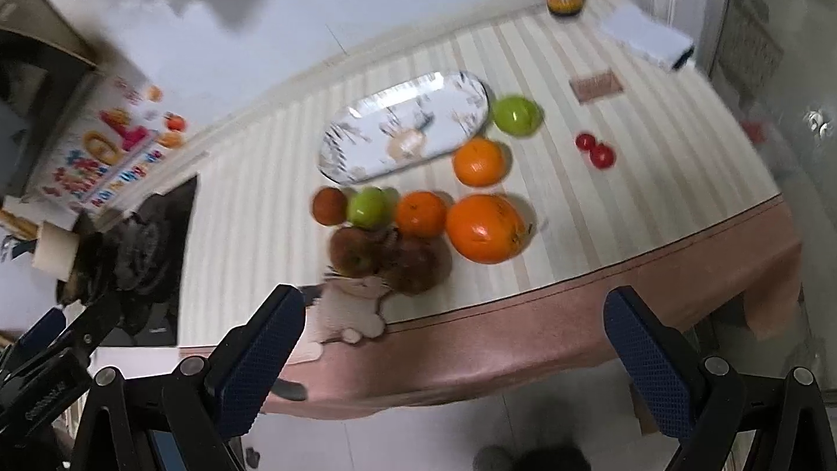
The green apple at (369,206) and the large orange at (486,228) sit about 0.159 metres from each other.
The real width of the large orange is roughly 0.076 metres.
Depth comparison of the green apple and the large orange: the farther is the green apple.
